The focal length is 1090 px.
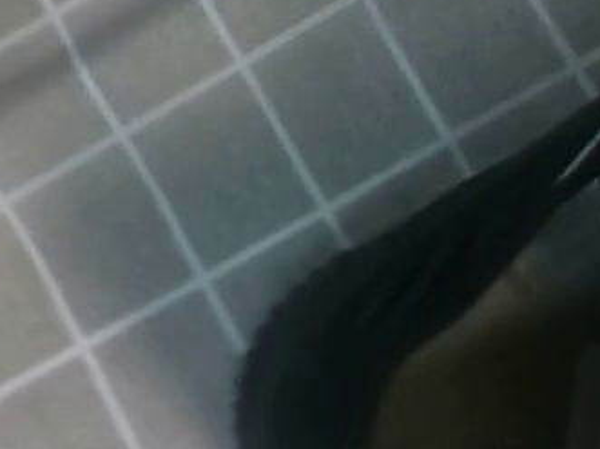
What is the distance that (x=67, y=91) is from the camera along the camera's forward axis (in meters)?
0.315

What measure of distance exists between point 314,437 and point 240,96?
98 mm

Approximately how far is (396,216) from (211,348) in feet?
0.210

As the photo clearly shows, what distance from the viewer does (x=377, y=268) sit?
0.298 meters

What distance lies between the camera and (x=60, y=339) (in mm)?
308

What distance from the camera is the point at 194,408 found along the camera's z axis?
304mm

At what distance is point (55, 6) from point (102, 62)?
2.3cm

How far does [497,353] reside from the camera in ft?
0.965

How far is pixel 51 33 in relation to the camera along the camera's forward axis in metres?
0.318

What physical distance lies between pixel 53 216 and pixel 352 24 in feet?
0.335

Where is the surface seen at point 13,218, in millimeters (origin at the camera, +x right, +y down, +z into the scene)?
(-83, -2, 312)

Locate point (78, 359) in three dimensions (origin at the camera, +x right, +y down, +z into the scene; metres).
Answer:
(-0.063, 0.038, 0.307)

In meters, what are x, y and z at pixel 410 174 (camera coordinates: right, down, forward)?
(0.031, -0.014, 0.308)

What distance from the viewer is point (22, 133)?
31.5cm

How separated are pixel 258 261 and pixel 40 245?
0.207 feet

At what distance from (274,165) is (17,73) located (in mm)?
81

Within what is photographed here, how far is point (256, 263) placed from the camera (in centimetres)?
30.7

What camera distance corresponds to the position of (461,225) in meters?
0.292
